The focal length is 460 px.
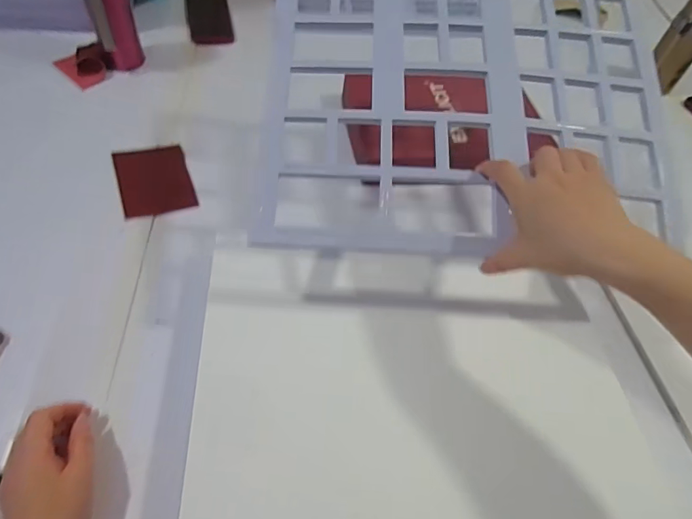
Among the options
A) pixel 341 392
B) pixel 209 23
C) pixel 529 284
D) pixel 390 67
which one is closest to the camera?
pixel 341 392

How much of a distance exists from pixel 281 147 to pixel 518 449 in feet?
1.681

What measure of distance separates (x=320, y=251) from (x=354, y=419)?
0.664 feet

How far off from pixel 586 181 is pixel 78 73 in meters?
0.821

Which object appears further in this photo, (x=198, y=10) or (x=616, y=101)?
(x=198, y=10)

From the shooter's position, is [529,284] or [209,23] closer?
[529,284]

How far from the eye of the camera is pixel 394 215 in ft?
2.266

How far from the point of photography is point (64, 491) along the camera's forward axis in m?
0.370

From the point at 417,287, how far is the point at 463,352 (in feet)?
0.280

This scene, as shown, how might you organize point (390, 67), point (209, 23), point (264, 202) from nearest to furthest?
point (390, 67), point (264, 202), point (209, 23)

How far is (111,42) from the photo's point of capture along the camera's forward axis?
0.729 meters

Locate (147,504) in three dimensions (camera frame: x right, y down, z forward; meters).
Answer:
(-0.187, 0.228, 0.430)

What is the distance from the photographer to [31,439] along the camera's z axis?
1.252 feet

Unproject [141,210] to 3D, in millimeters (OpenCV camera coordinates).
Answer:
(-284, -69, 621)

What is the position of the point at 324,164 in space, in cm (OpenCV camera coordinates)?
(-3.5, -14.9, 70.6)

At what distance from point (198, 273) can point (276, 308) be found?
151mm

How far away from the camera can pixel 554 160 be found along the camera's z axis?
0.414m

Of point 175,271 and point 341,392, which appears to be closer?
point 341,392

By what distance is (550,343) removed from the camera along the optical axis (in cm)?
50.1

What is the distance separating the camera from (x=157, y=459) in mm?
454

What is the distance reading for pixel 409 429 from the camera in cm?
43.0

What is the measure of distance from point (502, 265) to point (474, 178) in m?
0.092

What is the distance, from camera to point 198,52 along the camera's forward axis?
0.858 m
